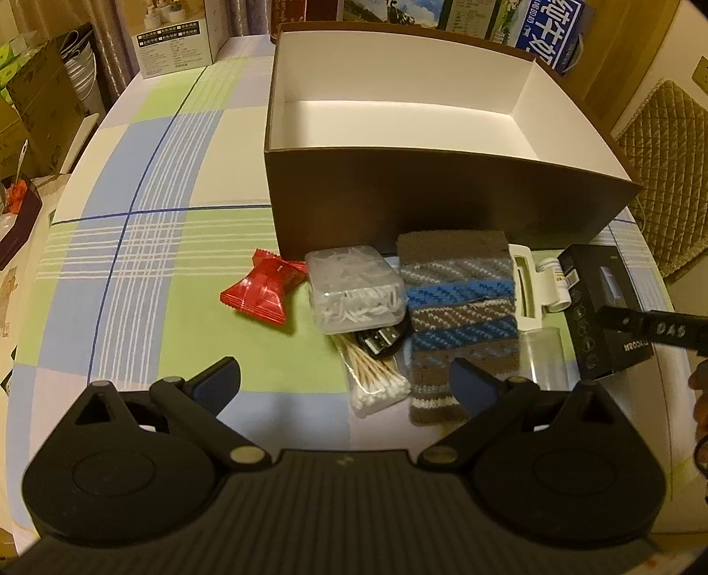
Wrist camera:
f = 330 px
- Tell me which of the surface at <322, 246> and the surface at <148, 403> sits nearer to the lens.
- The surface at <148, 403>
- What distance separates the surface at <458, 316> from the camera?
- About 8.7in
- nearer the camera? the surface at <576, 392> or the surface at <447, 205>
- The surface at <576, 392>
- How far apart, point to point, are the surface at <447, 205> and the surface at <534, 369>?
- About 5.6in
- What's the as-the-crow-flies distance from the surface at <436, 115> to the surface at <458, 316>?
- About 11.7in
- More than 3.8in between the camera and the surface at <534, 369>?
- Yes
